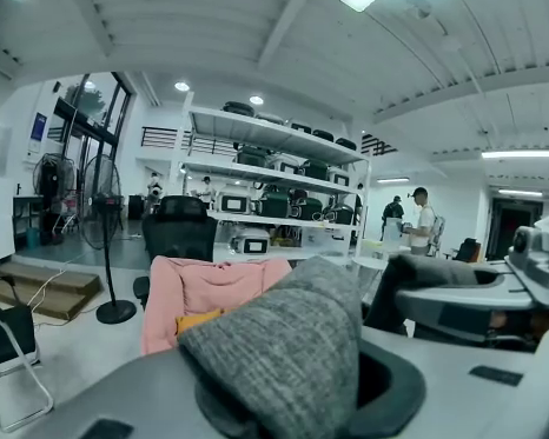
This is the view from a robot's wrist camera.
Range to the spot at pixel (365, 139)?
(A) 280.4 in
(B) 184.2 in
(B) 184.2 in
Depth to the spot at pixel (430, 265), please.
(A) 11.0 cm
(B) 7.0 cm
(A) 11.0 cm
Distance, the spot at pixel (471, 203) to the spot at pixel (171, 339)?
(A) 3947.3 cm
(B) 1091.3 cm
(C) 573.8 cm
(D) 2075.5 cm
(C) 573.8 cm
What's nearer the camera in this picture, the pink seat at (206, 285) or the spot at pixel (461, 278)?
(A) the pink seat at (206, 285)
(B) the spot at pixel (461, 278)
(B) the spot at pixel (461, 278)
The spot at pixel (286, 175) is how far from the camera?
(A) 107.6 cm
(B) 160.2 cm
(B) 160.2 cm
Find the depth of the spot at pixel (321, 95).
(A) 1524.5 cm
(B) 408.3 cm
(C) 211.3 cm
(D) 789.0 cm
(C) 211.3 cm
